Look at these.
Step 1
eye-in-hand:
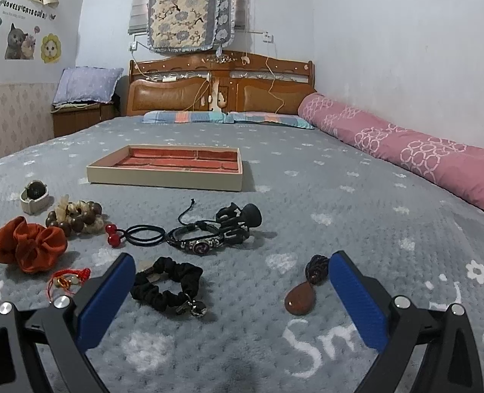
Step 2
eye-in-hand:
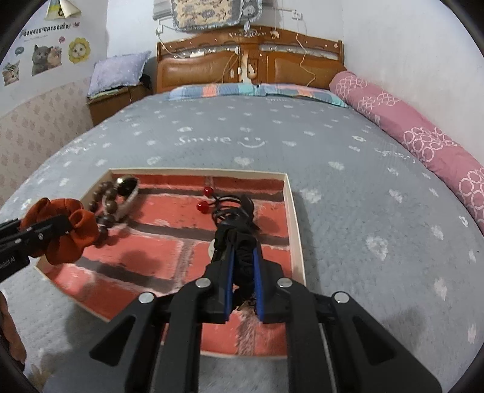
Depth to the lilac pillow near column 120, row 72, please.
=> 112.4cm
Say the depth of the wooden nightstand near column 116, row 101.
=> 123.3cm
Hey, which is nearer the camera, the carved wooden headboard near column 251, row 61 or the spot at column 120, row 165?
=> The spot at column 120, row 165
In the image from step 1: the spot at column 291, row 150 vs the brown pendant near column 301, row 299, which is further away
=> The spot at column 291, row 150
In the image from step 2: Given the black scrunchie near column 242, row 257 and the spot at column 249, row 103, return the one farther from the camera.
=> The spot at column 249, row 103
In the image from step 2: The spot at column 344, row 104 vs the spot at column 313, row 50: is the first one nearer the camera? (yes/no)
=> Yes
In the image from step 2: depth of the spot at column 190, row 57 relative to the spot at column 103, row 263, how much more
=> 111.4cm
